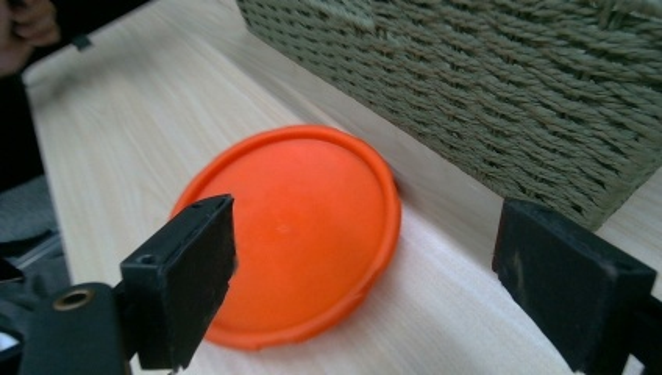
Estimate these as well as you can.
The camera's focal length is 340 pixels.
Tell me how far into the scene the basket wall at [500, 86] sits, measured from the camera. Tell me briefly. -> Seen from the camera, the basket wall at [500, 86] lies at a depth of 153 mm.
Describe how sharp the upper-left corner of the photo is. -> blurry, out of focus
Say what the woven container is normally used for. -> storing or holding things
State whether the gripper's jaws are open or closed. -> open
